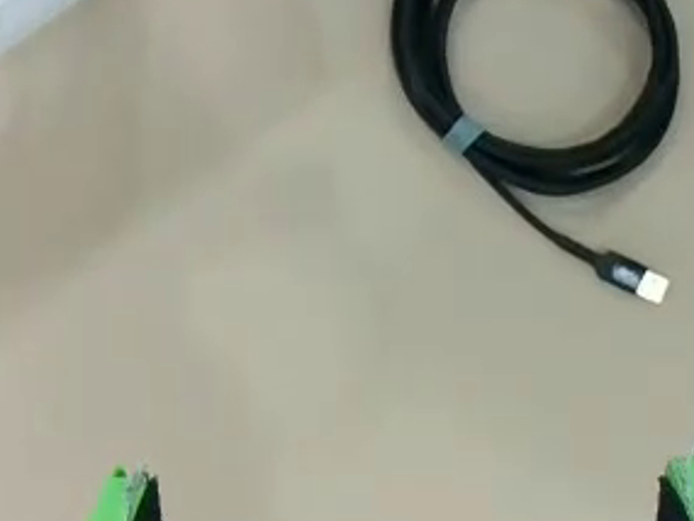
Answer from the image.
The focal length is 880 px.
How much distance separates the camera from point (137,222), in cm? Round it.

Roughly 40cm

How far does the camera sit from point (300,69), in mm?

Roughly 410mm

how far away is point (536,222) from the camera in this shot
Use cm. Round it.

Roughly 41cm

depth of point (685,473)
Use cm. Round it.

Roughly 13cm

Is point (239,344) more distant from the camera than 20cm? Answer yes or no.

Yes

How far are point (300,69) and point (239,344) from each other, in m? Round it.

Roughly 0.13m

